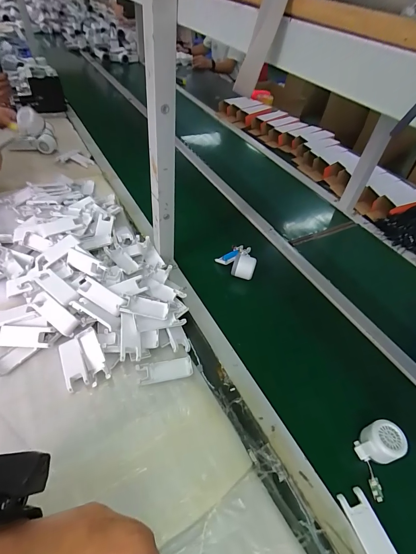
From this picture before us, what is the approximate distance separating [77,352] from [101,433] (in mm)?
153

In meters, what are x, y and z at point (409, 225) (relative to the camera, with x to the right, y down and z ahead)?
(0.676, -0.174, 1.002)

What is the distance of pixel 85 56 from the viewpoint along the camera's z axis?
2008 mm

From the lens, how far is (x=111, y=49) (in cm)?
205.2

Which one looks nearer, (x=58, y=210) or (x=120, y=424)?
(x=120, y=424)

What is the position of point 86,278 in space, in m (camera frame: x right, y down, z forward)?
(-0.256, 0.004, 0.628)

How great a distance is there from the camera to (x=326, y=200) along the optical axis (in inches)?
45.23

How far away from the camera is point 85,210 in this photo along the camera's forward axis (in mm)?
809

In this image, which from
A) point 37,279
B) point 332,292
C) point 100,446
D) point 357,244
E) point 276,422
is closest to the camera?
point 100,446

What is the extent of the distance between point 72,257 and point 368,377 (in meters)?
0.721

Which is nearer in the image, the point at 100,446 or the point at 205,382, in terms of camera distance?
the point at 100,446

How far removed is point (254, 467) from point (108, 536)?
337 mm

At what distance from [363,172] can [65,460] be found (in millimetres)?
1102

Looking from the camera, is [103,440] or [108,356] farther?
[108,356]

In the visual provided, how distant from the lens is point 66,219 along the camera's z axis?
2.504 ft

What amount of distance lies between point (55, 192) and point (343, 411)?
3.124ft

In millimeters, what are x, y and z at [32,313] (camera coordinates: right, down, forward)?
(-346, 72, 588)

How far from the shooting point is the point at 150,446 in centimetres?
48.2

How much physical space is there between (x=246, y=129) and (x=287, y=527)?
1511 millimetres

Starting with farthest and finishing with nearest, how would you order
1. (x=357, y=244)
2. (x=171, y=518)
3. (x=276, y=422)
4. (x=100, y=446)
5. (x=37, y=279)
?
1. (x=357, y=244)
2. (x=37, y=279)
3. (x=276, y=422)
4. (x=100, y=446)
5. (x=171, y=518)

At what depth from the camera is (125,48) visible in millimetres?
2014

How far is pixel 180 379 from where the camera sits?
56.6 centimetres

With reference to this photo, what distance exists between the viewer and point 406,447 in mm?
488
